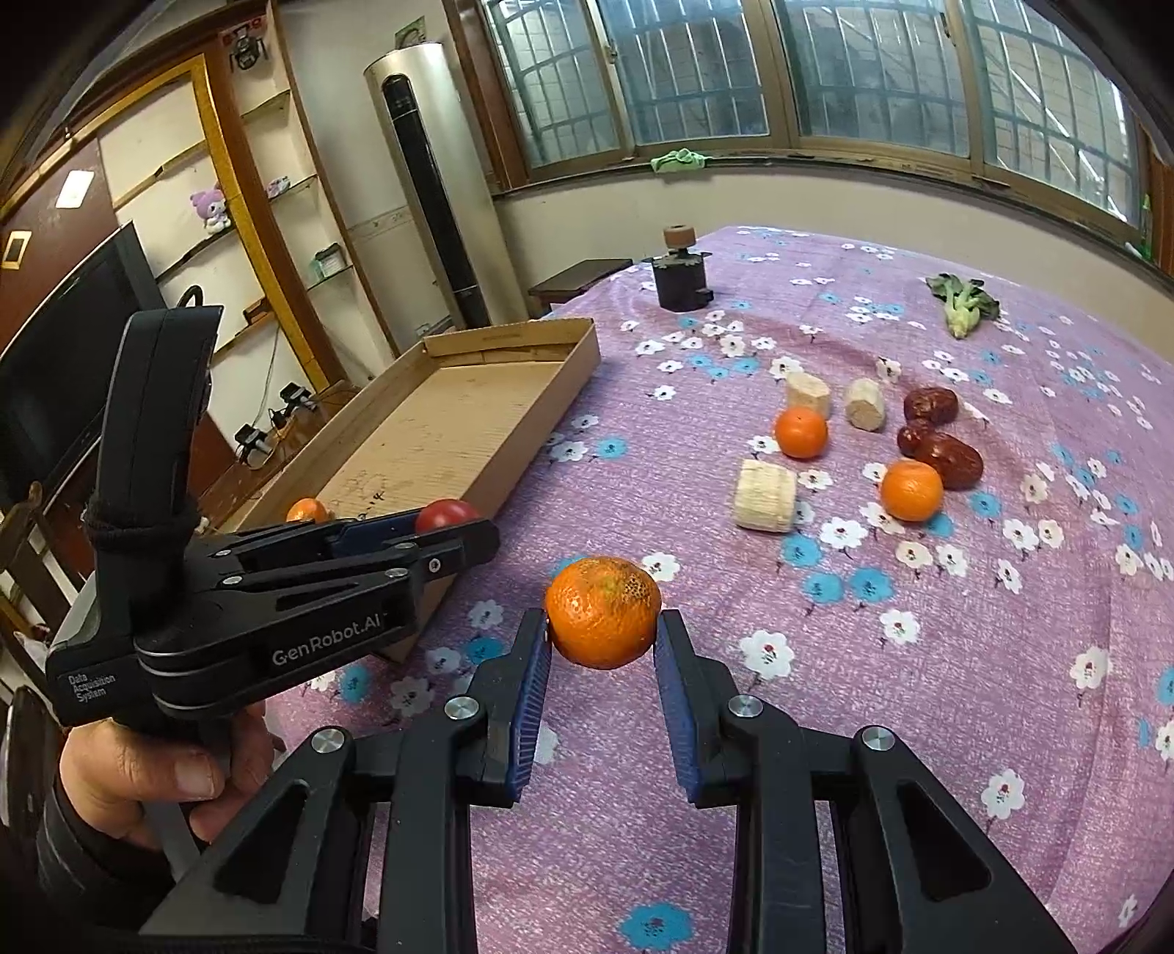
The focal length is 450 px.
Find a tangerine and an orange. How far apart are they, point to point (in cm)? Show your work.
Tangerine: at (800, 428), depth ≈ 24.7 cm
Orange: at (601, 604), depth ≈ 11.0 cm
Difference in the image plane ≈ 13.8 cm
Depth difference = 24.7 - 11.0 = 13.7 cm
Total distance = √(difference in the image plane² + depth difference²) = √(13.8² + 13.7²) = 19.4 cm
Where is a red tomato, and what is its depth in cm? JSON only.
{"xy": [438, 514], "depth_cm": 18.3}
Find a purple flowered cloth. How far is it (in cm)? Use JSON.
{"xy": [841, 637], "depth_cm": 17.5}
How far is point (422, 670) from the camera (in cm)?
20.7
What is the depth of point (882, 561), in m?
0.19
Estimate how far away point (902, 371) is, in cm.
27.3
